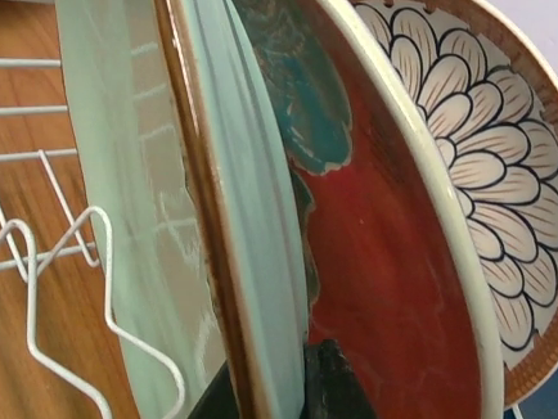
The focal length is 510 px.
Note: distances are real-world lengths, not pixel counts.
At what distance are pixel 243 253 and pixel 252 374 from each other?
0.051 feet

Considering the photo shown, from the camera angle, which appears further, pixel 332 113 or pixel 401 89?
pixel 332 113

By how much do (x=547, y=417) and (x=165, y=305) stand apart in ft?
0.562

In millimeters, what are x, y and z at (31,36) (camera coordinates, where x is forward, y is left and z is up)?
(345, 173, 121)

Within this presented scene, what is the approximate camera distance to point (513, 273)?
205mm

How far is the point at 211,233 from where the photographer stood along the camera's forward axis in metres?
0.064

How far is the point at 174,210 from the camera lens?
0.518 feet

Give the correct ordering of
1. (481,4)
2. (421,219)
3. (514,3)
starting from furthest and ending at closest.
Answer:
1. (514,3)
2. (481,4)
3. (421,219)

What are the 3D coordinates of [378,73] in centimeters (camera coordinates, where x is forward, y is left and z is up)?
(9.1, -1.8, 2.5)

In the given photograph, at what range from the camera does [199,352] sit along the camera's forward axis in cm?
16.2

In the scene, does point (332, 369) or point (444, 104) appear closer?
point (332, 369)

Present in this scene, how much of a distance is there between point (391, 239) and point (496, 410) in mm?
41

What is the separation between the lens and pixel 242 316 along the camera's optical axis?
2.54 inches

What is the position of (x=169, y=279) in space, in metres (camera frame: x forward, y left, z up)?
(0.167, 0.036, -0.023)

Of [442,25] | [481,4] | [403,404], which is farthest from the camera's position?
[442,25]

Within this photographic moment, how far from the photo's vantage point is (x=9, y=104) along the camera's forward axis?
0.304 metres

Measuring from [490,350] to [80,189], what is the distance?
0.834 ft

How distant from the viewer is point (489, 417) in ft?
0.346

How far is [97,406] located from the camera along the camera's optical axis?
23.3 cm

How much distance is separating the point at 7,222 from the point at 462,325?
0.224 m

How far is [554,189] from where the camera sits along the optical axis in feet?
0.582

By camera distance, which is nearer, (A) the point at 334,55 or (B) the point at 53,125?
(A) the point at 334,55

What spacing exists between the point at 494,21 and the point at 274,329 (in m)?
0.145
